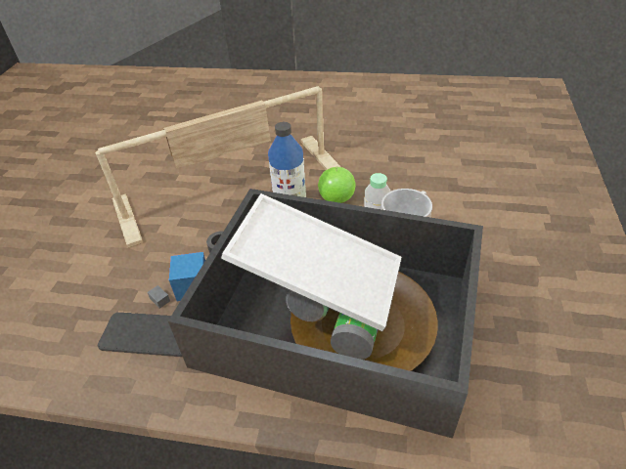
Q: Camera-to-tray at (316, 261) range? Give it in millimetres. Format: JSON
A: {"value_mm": 747}
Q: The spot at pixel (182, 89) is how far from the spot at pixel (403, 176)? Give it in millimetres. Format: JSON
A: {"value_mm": 725}
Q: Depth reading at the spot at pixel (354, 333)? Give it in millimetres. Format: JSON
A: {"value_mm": 711}
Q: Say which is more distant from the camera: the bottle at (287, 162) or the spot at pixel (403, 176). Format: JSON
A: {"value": "spot at pixel (403, 176)"}
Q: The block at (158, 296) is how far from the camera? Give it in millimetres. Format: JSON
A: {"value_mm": 852}
